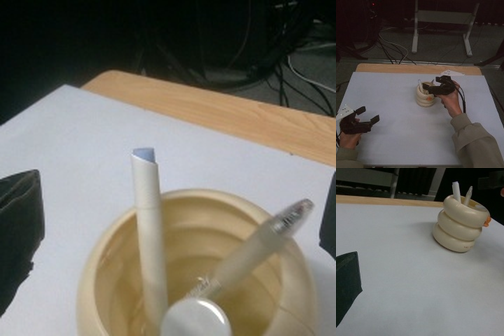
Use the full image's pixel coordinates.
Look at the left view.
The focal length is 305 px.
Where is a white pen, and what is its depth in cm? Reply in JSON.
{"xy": [149, 231], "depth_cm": 14.6}
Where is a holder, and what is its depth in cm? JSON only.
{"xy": [287, 279], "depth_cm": 11.4}
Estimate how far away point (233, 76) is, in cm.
167.2
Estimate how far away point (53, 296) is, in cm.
24.2
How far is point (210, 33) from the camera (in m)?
1.543
